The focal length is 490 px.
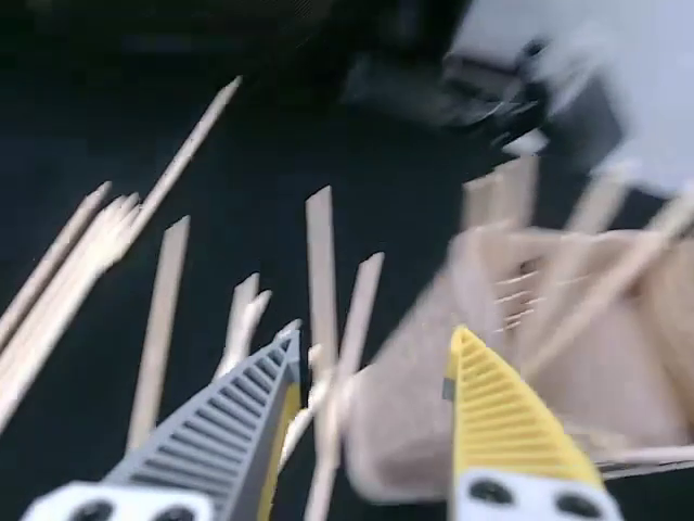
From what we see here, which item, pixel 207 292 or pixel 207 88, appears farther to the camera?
pixel 207 88

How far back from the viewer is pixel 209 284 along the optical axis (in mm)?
305

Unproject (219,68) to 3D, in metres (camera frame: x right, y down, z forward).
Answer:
(-0.095, -0.153, 0.409)

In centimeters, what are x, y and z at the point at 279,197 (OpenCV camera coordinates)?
(-4.0, -4.1, 35.4)

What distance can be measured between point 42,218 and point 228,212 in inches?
4.36

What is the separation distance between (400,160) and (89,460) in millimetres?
298

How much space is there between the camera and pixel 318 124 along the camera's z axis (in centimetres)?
40.2

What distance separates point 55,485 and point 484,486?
9.20 inches

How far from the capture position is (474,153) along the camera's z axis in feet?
1.421

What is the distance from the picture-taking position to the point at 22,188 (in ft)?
1.015

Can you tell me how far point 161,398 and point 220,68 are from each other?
0.272 metres

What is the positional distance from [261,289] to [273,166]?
0.339 ft

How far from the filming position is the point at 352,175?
0.383 m

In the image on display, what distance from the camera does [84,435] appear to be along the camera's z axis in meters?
0.247

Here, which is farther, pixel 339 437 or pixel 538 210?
pixel 538 210

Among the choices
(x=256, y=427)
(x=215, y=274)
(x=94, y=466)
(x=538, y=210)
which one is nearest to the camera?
(x=256, y=427)

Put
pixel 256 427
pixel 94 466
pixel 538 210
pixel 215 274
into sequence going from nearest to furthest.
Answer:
pixel 256 427
pixel 94 466
pixel 215 274
pixel 538 210

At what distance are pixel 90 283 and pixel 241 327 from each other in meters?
0.090

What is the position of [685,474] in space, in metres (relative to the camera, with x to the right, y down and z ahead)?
(0.228, 0.144, 0.318)

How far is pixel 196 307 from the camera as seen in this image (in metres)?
0.296

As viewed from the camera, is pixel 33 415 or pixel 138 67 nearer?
pixel 33 415

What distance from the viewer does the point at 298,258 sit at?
33.1cm

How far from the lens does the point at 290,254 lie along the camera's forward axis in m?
0.331
